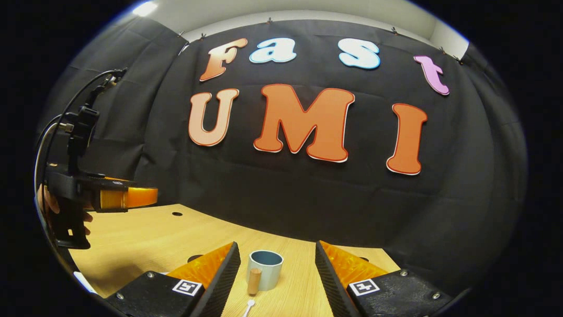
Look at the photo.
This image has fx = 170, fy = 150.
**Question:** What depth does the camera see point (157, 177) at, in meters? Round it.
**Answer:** 0.68

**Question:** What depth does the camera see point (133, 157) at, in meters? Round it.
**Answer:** 0.59

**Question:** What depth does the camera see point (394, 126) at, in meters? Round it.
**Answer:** 0.48

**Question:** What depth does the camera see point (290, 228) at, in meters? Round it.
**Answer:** 0.60

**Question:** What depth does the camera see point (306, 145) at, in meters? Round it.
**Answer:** 0.56

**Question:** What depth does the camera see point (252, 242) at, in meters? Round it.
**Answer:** 0.52

